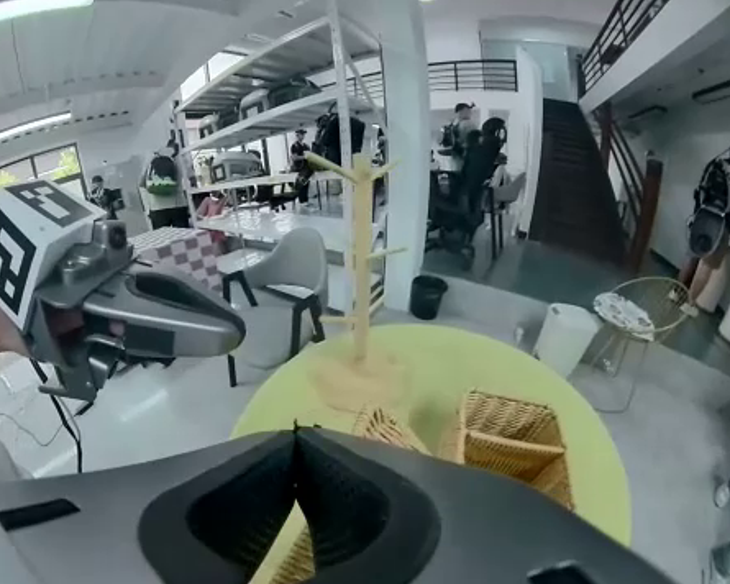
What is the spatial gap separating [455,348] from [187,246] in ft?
4.815

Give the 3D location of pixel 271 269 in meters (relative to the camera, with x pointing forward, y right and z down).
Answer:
(1.131, -0.446, -0.111)

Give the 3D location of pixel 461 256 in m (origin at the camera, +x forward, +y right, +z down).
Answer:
(2.238, 0.870, -0.313)

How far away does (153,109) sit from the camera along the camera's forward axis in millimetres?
2568

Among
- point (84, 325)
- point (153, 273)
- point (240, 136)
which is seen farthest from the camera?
point (240, 136)

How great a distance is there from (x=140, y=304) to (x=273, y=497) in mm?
137

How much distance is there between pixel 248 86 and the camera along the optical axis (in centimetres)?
159.1

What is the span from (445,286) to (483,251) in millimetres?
843

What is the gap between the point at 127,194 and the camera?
2989 mm

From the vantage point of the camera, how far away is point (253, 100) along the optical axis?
1455 millimetres

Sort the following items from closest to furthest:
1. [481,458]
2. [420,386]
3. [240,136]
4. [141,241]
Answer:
1. [481,458]
2. [420,386]
3. [141,241]
4. [240,136]

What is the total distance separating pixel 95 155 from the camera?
232.5 cm

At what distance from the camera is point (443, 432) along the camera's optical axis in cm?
32.7

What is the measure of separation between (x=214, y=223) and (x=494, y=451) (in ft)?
8.489

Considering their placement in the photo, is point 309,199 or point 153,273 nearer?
point 153,273

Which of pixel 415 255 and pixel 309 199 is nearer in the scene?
pixel 415 255

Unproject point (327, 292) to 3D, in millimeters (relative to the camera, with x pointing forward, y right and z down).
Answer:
(980, -149, 3)

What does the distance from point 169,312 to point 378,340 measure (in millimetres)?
436

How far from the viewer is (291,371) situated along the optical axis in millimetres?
422

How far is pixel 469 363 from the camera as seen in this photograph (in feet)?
1.558

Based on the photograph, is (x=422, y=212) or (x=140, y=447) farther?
(x=422, y=212)

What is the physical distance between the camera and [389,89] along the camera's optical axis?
1.361 meters

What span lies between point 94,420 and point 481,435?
1.807 meters
